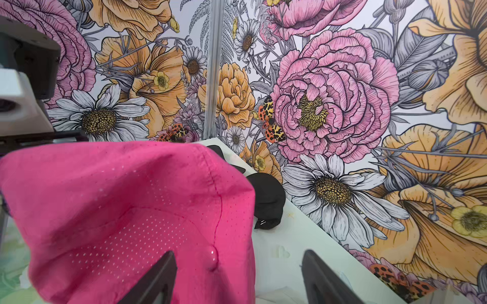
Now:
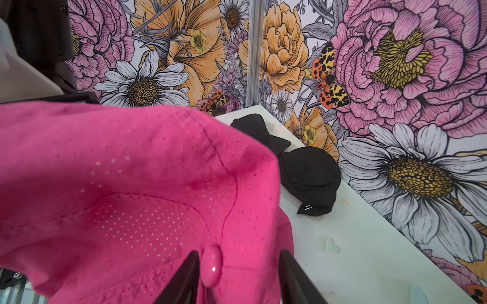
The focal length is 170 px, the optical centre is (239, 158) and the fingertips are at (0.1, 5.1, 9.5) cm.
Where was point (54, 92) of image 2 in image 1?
[48, 129]
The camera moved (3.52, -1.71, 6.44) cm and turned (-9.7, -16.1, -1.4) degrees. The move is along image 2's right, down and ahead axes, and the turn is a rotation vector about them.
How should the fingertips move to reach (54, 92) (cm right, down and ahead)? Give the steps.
Match in image 1: (48, 129)
Lens distortion: small
Without the rotation = (48, 129) rotated by (9.7, 16.1, 1.4) degrees = (128, 105)
Parallax in x = 128 − 54 = 74 px
Pixels from centre = 128 − 239 = -111 px
Depth = (focal length × move right − pixels from centre × move ahead) / parallax = (170 × 3.52 − (-111) × 6.44) / 74 = (598.4 − (-714.84)) / 74 = 1313.24 / 74 = 17.7 cm
Right of the camera ≈ -19.2 cm
Down from the camera ≈ -6.5 cm
Offset = (right, down, depth) − fingertips = (-19.2, -6.5, 17.7) − (0.1, 5.1, 9.5) = (-19.3, -11.6, 8.2) cm
Between the fingers? no
